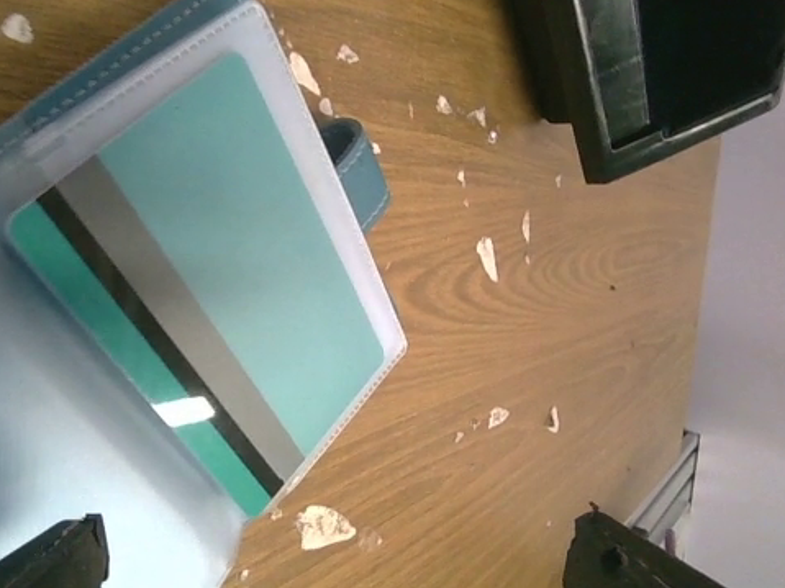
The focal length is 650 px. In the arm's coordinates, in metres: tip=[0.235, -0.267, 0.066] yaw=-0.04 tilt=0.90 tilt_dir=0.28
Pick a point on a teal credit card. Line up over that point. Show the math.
Teal credit card: at (184, 244)
Going straight down, the gripper lands at: (133, 468)
Gap right in the picture ≈ 0.009 m
Gap up in the picture ≈ 0.043 m
Picture right, in the arm's axes = (cos(yaw), sin(yaw)) = (cos(-0.04), sin(-0.04)) = (0.999, -0.040)
Picture up, in the arm's axes = (-sin(yaw), cos(yaw)) = (0.040, 0.999)
Move = gap right × picture right + gap up × picture up = 0.009 × (0.999, -0.040) + 0.043 × (0.040, 0.999) = (0.011, 0.043) m
Goal = tip + move = (0.235, -0.267) + (0.011, 0.043) = (0.246, -0.224) m
Length of the move = √(0.011² + 0.043²) = 0.044 m
Lined up before moving (within 0.02 m)? 0.044 ≥ 0.02, so no
